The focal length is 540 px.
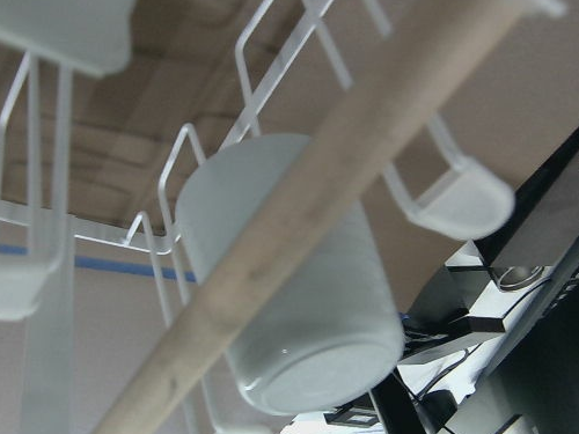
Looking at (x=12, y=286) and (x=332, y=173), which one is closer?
(x=332, y=173)

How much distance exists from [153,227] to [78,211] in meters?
0.044

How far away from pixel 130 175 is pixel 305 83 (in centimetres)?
10.7

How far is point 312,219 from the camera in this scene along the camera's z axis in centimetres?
9.5

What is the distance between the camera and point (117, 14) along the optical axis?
81 mm

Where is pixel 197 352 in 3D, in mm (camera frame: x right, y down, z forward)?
(-20, 30, 117)

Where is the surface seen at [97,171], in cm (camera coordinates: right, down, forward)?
(-10.3, -2.4, 28.8)

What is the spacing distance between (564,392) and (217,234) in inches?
15.71

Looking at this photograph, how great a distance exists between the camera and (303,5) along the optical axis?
0.810ft

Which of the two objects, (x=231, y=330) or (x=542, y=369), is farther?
(x=542, y=369)

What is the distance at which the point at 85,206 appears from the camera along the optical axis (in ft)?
0.993

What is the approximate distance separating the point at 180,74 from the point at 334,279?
0.478 feet

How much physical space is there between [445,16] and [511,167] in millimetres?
320

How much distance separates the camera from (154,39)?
0.245m

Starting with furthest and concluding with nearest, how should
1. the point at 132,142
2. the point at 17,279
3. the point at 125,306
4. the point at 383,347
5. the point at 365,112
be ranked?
the point at 125,306, the point at 132,142, the point at 383,347, the point at 17,279, the point at 365,112

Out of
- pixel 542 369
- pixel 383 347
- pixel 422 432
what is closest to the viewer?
pixel 383 347

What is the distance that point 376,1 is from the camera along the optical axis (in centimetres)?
25.4

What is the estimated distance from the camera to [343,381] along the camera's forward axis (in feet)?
0.587

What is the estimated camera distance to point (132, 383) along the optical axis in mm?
132

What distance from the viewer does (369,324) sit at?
0.161 m

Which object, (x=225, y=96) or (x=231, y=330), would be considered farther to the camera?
(x=225, y=96)

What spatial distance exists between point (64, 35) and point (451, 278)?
53.9cm

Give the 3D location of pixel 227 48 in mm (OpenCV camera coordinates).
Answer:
(-29, -80, 256)
